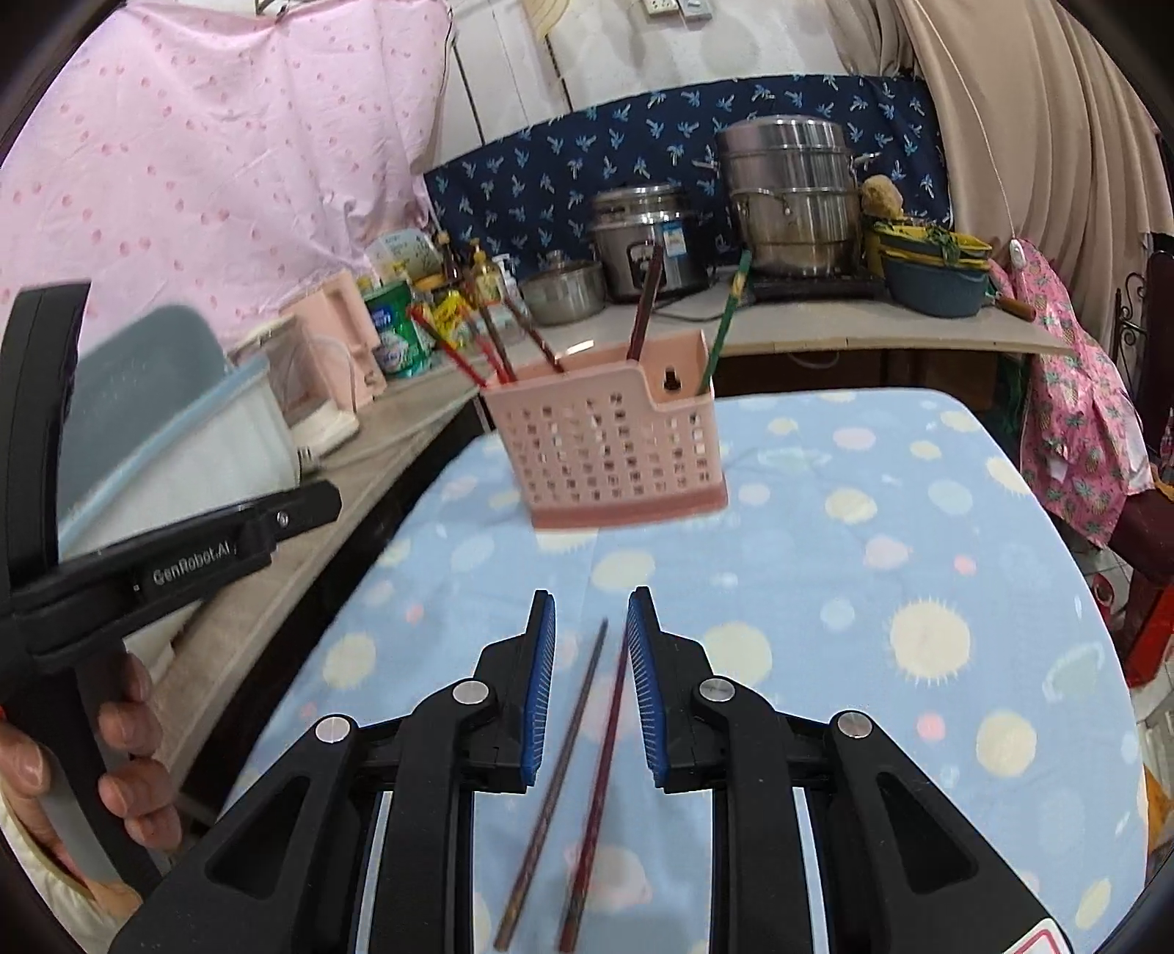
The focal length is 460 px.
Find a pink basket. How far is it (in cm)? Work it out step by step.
Position in the image: (605, 448)
Edge pixels: (509, 454), (715, 419)
Size in the image = sqrt((715 - 509)**2 + (454 - 419)**2) = 209 px
Physical size ~ 17.7 cm
Distance from the camera = focal length * physical size / size in the image = 460 * 17.7 / 209 = 39.0 cm
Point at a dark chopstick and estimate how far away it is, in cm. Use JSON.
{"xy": [532, 856], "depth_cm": 18.9}
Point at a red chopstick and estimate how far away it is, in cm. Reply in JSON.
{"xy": [422, 323], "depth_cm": 31.4}
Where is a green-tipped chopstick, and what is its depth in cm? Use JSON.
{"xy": [743, 266], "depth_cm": 31.8}
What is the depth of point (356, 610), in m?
0.399
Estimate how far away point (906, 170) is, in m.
0.679
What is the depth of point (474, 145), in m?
1.048
